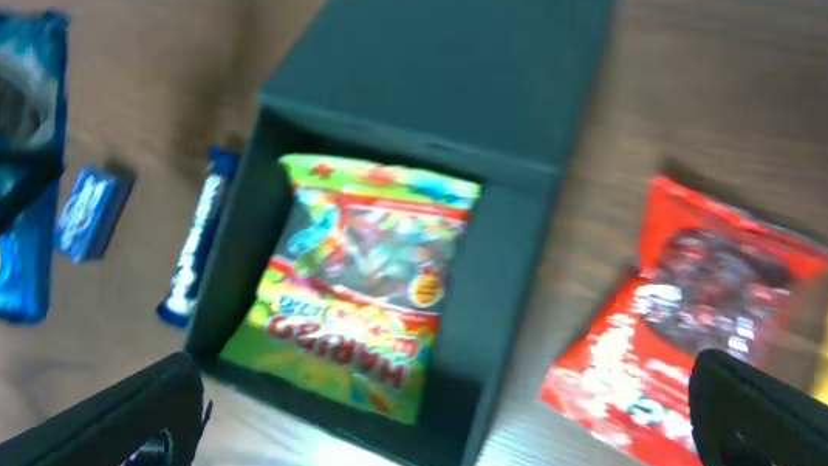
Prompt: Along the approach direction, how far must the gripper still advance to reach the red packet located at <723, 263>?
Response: 0.182 m

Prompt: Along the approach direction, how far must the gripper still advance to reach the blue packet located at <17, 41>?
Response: 0.201 m

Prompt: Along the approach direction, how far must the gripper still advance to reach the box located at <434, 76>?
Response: 0.255 m

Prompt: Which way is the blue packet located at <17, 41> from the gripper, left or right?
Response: left

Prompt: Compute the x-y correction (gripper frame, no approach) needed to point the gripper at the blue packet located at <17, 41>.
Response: 0.223 m left, 0.042 m up

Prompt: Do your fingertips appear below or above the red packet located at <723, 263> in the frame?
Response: below

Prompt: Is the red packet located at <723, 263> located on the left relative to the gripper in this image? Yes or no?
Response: no

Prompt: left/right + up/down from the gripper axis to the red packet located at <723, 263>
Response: 0.166 m right, 0.080 m down

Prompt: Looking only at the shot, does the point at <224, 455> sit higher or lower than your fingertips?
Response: lower

